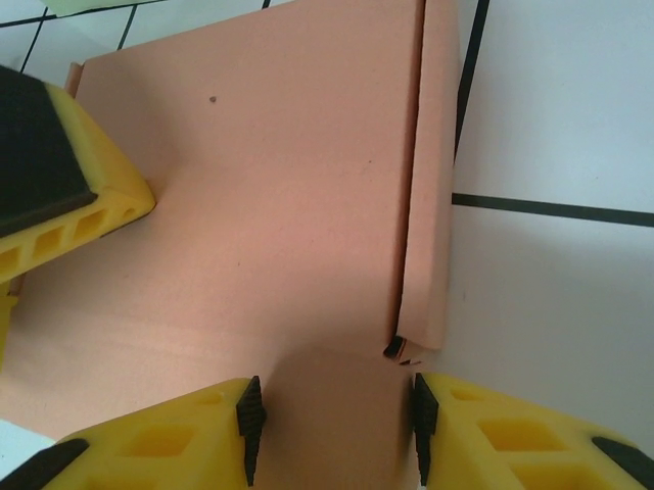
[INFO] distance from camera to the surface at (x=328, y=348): 9.9 cm
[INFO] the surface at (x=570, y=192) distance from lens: 11.5 cm
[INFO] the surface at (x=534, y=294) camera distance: 11.3 cm
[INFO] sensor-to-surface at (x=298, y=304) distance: 10.5 cm
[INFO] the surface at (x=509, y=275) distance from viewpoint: 11.7 cm
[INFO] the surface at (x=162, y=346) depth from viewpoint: 11.9 cm
